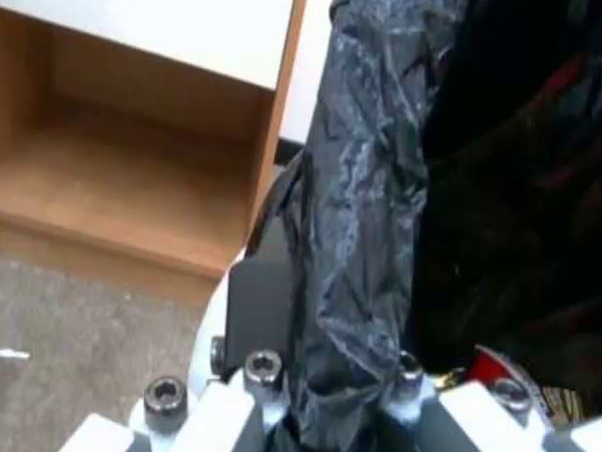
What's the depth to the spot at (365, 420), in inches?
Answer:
3.6 inches
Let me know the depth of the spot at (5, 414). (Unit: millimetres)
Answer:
502 millimetres
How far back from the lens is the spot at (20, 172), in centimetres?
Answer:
66.2 centimetres
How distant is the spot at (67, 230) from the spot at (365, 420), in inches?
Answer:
24.4 inches
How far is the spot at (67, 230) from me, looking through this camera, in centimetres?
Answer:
62.0 centimetres
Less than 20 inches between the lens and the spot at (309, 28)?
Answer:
no
